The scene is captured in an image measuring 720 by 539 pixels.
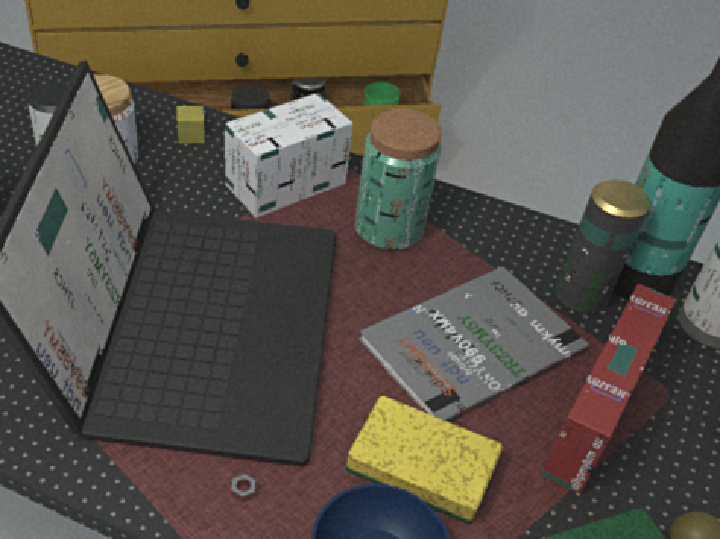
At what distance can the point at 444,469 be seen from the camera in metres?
0.755

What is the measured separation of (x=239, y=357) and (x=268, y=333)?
0.137 ft

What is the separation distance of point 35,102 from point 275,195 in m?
0.269

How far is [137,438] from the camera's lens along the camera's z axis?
0.760 metres

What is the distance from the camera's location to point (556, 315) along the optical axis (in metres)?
0.923

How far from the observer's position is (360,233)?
3.230 ft

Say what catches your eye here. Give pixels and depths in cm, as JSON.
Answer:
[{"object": "can", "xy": [602, 245], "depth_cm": 88.2}, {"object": "sponge", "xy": [424, 457], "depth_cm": 76.1}]

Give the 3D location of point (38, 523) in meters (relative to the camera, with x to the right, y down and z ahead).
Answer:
(-0.525, 0.415, 1.411)

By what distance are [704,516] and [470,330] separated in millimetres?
268

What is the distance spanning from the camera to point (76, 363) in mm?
763

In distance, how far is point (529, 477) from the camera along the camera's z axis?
2.595ft

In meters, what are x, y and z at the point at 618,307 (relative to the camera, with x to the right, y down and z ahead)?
(0.264, 0.040, 0.958)

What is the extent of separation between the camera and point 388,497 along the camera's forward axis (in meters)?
0.731

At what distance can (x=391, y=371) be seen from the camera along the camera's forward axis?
2.819 ft

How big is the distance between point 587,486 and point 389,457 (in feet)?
0.578
